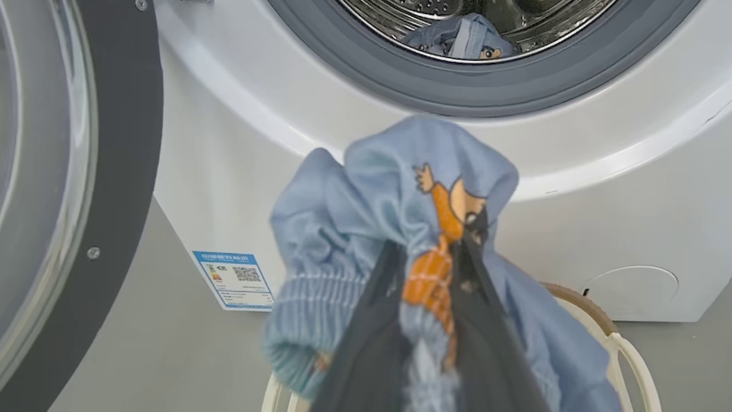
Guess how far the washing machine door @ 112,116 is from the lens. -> 25.5 centimeters.
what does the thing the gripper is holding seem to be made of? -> soft, stretchy fabric
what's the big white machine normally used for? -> it's normally used for washing clothes.
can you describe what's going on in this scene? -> a dark two-fingered gripper is holding a bunched-up light blue garment with an orange cartoon figure on it, in front of an open white front-loading washing machine. there's more blue fabric inside the drum, and a pale basket sits below on the grey floor. a blue and white label with a qr code is stuck on the machine's front.
